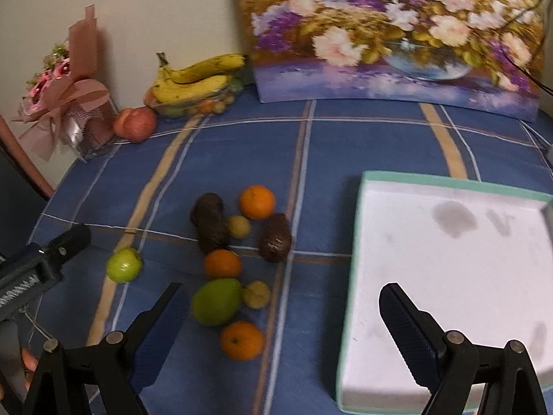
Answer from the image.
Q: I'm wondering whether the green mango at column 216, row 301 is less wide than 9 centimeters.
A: yep
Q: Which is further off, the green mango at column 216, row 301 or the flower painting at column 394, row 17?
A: the flower painting
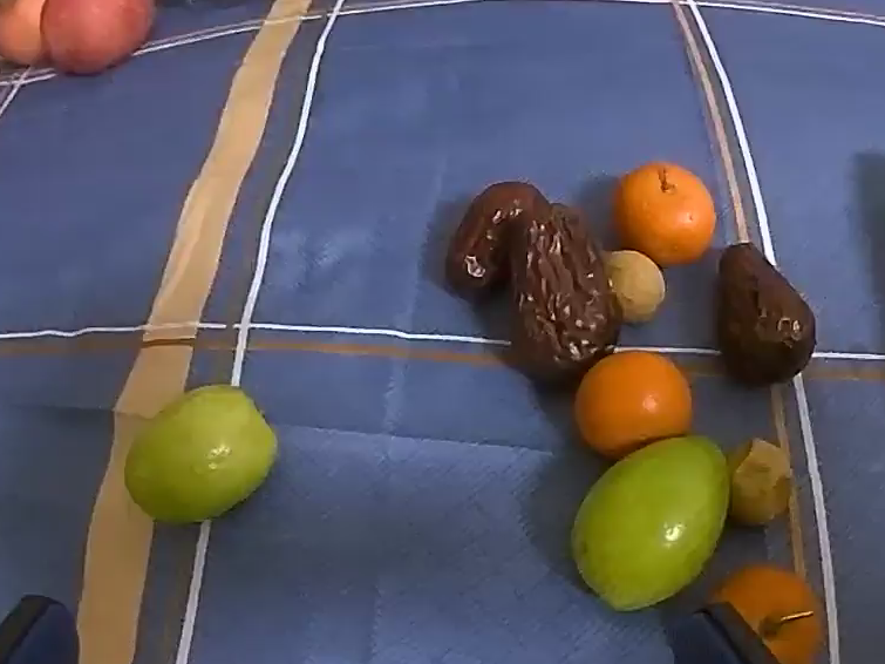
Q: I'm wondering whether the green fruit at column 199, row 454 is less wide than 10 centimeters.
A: yep
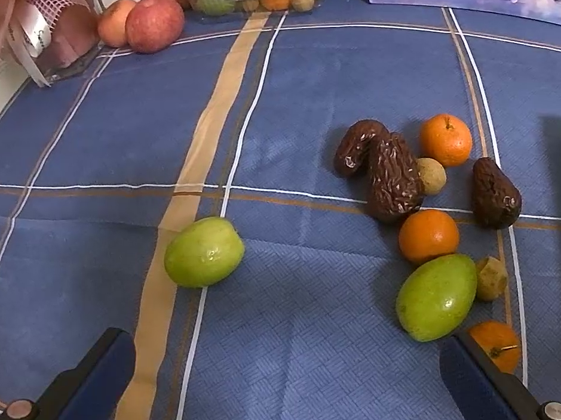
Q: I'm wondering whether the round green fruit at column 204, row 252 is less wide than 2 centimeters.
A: nope
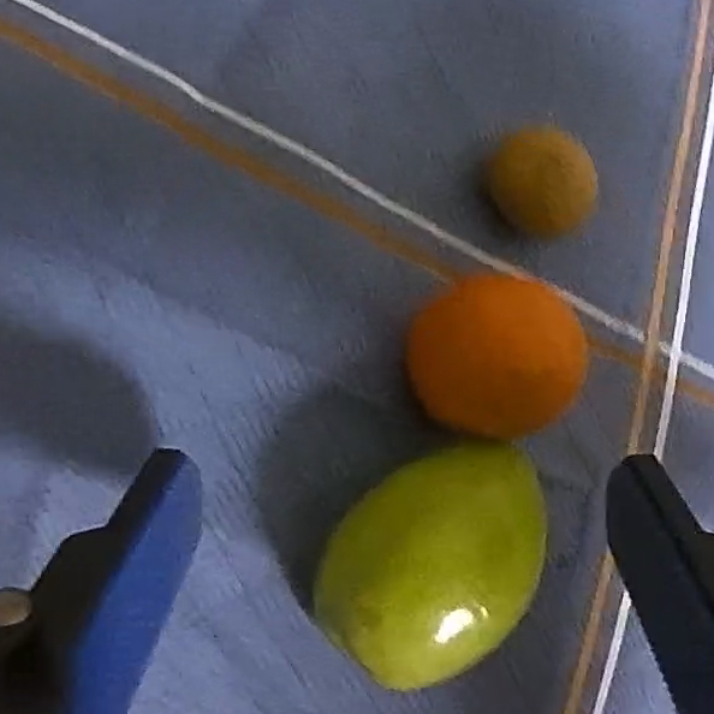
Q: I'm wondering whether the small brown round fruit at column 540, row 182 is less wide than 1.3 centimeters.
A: nope
